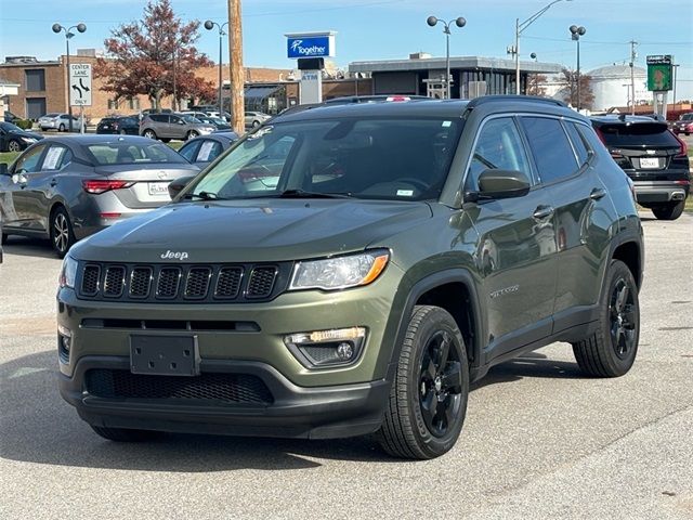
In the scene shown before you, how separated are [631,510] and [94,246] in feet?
9.06

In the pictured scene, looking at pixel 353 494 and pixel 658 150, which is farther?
pixel 658 150

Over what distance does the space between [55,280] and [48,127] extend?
222 feet

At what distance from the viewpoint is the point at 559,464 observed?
576 cm

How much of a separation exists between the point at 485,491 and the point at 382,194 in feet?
5.79

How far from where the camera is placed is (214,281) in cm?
533

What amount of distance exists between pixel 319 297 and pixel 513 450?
146cm

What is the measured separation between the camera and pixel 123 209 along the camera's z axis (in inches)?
589

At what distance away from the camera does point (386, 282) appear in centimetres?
543

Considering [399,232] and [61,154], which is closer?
[399,232]

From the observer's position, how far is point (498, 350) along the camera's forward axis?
21.3ft

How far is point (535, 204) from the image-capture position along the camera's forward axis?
22.9 feet

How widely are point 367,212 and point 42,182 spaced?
11.0m

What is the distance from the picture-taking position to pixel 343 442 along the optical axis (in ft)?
20.4

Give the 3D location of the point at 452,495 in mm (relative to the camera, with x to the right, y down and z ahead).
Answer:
(463, 1033, 5273)

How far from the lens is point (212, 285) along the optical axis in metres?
5.33

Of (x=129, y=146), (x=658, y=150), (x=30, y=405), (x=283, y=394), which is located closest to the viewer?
(x=283, y=394)

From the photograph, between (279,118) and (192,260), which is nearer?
(192,260)

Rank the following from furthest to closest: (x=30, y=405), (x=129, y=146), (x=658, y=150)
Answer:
1. (x=658, y=150)
2. (x=129, y=146)
3. (x=30, y=405)

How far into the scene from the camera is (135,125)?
6159 centimetres

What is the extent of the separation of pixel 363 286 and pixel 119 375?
4.02ft

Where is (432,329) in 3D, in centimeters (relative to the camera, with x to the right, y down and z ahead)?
(41, 33, 570)

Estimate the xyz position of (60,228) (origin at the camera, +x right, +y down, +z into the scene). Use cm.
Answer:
(-373, -42, 1566)
